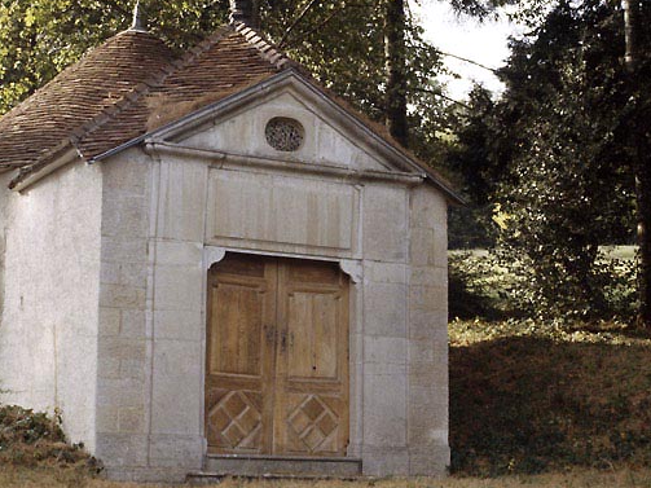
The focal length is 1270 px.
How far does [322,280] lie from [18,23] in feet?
41.1

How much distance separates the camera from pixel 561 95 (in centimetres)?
2483

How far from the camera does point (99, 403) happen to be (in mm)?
15856

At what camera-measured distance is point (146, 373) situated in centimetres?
1623

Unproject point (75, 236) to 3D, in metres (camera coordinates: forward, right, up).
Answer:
(16.96, -3.37, 0.11)

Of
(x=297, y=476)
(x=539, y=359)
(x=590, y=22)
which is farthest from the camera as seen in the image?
(x=590, y=22)

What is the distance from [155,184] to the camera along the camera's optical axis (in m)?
16.7

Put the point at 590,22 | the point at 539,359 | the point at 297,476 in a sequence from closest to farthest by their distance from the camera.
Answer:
the point at 297,476, the point at 539,359, the point at 590,22

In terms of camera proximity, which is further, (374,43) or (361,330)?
(374,43)

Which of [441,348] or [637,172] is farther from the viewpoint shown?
[637,172]

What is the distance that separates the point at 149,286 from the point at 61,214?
1.99m

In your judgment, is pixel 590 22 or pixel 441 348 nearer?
pixel 441 348

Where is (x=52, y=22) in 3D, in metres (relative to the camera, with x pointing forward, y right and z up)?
(25.99, -5.65, 4.58)

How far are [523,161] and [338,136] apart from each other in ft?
26.0

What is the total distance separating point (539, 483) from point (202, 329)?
191 inches

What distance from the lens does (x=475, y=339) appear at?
2449cm

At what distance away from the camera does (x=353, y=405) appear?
17585 millimetres

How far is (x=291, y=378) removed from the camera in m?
17.4

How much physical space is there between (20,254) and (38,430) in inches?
128

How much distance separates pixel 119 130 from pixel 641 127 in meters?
11.5

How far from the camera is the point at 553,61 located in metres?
26.2

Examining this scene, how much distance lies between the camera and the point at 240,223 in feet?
56.2

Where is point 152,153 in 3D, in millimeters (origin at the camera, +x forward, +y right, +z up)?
(16658, -2290, 1198)
